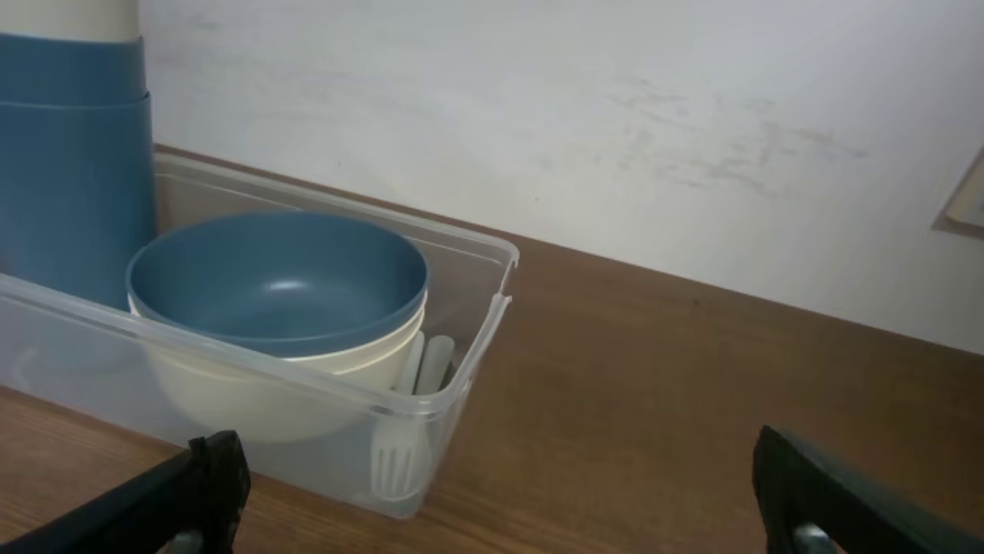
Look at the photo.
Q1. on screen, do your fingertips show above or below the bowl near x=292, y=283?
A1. The fingertips appear below the bowl near x=292, y=283 in the picture.

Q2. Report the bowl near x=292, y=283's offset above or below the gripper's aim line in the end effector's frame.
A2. The up/down move of the end effector in its own frame that lines it up with the bowl near x=292, y=283 is 90 mm down.

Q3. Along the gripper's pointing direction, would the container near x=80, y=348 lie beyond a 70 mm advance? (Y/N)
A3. Y.

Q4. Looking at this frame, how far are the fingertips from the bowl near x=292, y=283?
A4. It measures 316 mm.

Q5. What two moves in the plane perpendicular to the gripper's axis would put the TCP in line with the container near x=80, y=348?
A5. The gripper should go 209 mm left and 67 mm down.

